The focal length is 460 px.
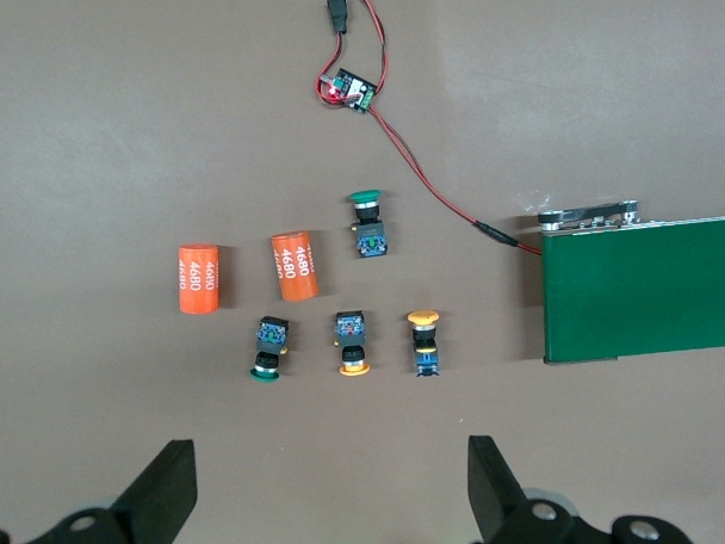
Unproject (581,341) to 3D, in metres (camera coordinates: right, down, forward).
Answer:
(0.252, 0.080, 0.529)

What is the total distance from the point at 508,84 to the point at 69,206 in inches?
22.15

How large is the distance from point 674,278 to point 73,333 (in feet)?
2.45

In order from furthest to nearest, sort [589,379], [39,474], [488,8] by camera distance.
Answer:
[39,474] → [589,379] → [488,8]

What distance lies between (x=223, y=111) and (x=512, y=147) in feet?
1.15

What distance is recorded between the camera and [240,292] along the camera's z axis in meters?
0.60

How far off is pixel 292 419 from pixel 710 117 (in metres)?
0.65

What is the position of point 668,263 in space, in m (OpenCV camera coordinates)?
(0.340, -0.010, 0.508)

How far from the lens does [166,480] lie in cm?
12.7

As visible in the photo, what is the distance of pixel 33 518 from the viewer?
2.196 ft

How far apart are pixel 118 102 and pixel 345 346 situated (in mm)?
407

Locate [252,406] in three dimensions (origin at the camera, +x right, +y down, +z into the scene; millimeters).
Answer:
(-151, 184, 630)

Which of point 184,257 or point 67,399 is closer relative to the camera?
point 184,257

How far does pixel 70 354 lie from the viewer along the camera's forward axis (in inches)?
24.45

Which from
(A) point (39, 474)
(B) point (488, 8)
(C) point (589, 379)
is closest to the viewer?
(B) point (488, 8)

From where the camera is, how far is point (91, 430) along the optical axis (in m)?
0.64

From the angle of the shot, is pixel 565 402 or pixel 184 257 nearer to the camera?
pixel 184 257

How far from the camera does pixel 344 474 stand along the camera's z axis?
64.6 cm

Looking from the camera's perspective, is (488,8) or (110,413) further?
(110,413)

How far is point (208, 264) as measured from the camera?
556 mm

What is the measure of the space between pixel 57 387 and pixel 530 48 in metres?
0.75

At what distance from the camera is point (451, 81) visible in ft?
1.79

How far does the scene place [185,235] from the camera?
1.927 feet
